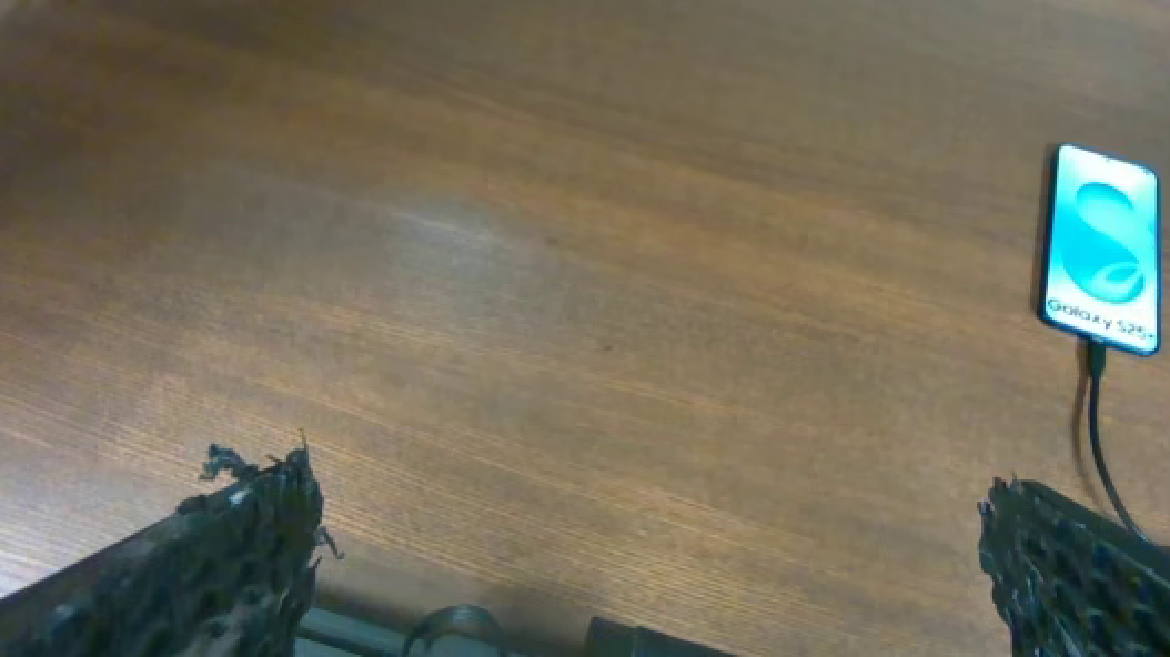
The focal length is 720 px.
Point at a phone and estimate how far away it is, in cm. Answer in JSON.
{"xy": [1102, 234], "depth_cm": 50.2}
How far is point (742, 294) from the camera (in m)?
0.461
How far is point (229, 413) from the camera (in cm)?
39.1
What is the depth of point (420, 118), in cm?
50.6
